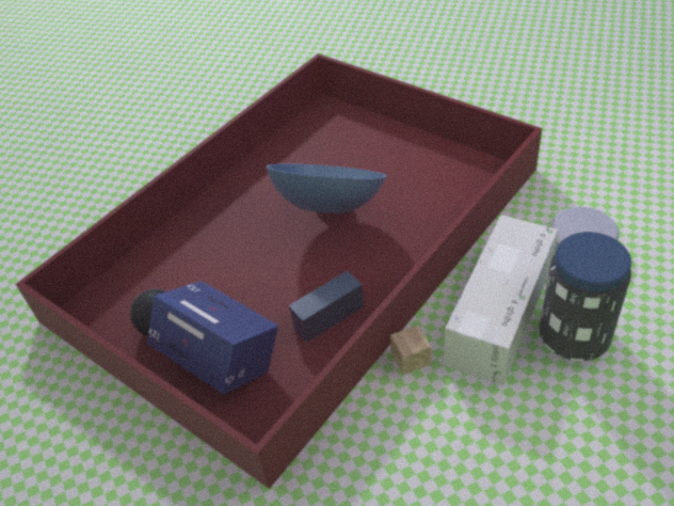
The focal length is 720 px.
Between the block at (326, 305) and point (501, 469), the one that comes first in depth is point (501, 469).
The z-distance from the camera to the box at (211, 335) is 783 millimetres.
The range from the camera to the jar at (584, 295) is 743 millimetres.
The estimated distance from the jar at (584, 295) to the block at (326, 305) is 290 millimetres.
